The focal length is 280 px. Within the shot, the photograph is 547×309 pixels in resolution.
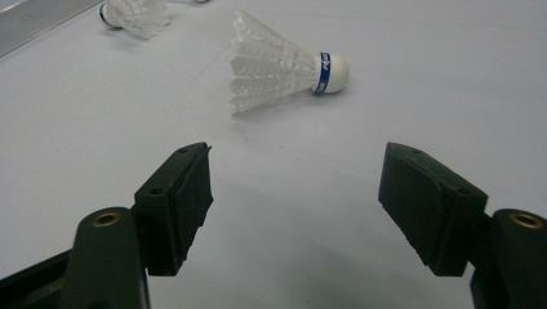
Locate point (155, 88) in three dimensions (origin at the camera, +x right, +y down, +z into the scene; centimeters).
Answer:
(-9.7, -5.5, 23.1)

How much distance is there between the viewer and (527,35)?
0.22 m

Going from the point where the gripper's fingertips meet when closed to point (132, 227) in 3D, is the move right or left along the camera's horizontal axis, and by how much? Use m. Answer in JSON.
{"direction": "left", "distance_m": 0.041}

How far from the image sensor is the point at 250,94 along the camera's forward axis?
6.81 inches

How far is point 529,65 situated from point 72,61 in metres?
0.39

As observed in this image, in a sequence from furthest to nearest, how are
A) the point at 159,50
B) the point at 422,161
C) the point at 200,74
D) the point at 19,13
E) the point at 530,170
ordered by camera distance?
the point at 19,13 > the point at 159,50 > the point at 200,74 > the point at 530,170 > the point at 422,161

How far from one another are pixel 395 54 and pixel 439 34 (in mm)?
49

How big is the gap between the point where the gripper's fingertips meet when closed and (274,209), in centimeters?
3.9

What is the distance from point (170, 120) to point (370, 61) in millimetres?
158

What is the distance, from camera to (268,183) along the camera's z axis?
155mm

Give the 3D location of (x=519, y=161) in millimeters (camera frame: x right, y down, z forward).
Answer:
(128, 4, 145)

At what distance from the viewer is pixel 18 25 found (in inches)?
14.47

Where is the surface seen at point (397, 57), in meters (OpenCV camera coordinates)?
(0.097, -0.076, 0.217)

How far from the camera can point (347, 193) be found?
14.4 centimetres

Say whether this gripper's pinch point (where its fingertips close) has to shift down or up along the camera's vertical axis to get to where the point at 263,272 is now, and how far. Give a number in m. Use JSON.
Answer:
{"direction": "down", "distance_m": 0.046}

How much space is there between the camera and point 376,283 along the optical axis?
115mm

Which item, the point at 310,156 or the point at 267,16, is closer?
the point at 310,156

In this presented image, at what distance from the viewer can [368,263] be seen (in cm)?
12.1

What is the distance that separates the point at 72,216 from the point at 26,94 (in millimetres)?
171

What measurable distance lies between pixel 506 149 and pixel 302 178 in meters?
0.11

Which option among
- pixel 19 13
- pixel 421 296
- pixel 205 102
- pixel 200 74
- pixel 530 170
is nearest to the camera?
pixel 421 296

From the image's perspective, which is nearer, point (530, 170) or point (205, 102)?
point (530, 170)

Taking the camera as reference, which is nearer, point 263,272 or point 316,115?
point 263,272

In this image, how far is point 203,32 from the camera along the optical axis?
287 mm

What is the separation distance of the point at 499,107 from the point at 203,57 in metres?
0.23

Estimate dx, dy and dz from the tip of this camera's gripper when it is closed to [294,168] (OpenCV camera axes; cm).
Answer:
(0.4, 0.1, 4.7)

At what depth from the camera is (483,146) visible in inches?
6.06
